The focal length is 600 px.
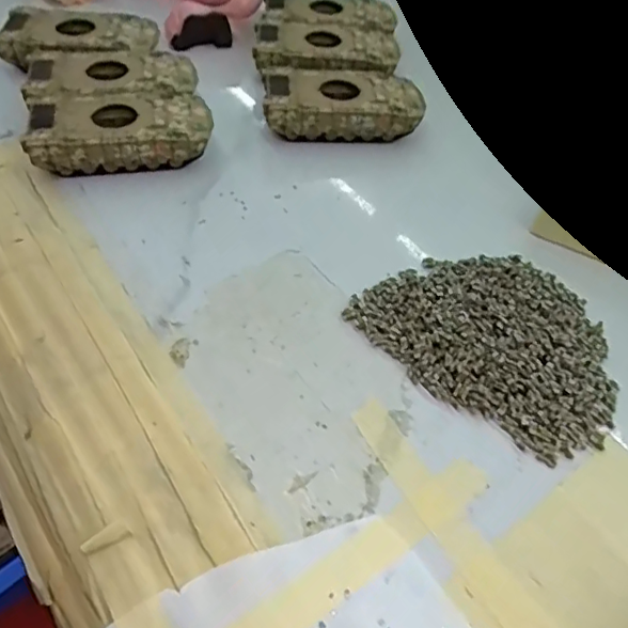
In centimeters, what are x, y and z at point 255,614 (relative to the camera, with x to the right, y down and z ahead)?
(-1.9, 9.7, 19.3)

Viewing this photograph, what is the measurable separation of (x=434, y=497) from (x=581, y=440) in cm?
6.7

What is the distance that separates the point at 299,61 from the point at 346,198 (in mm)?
112

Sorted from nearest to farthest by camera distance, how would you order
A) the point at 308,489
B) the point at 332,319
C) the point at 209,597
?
1. the point at 209,597
2. the point at 308,489
3. the point at 332,319

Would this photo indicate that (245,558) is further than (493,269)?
No

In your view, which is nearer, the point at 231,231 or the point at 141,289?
the point at 141,289

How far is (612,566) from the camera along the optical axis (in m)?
0.212

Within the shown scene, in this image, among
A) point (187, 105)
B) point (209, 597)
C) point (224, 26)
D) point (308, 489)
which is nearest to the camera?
point (209, 597)

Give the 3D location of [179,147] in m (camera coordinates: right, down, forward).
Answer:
(-0.073, -0.091, 0.327)

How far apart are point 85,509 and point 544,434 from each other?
6.92 inches

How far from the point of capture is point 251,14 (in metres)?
0.445

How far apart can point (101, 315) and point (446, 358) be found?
0.151 metres

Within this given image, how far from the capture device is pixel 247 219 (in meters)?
0.320

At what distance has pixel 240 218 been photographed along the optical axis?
12.61 inches

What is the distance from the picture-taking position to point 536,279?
29.8 centimetres

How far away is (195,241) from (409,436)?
146 mm

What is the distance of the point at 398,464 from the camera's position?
234 millimetres

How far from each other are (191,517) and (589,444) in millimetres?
158

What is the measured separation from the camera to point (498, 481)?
232mm

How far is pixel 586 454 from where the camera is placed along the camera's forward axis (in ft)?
0.789

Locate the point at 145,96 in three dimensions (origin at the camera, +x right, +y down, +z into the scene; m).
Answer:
(-0.097, -0.125, 0.345)

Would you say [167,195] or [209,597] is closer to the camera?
[209,597]

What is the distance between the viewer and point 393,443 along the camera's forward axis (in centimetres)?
24.0
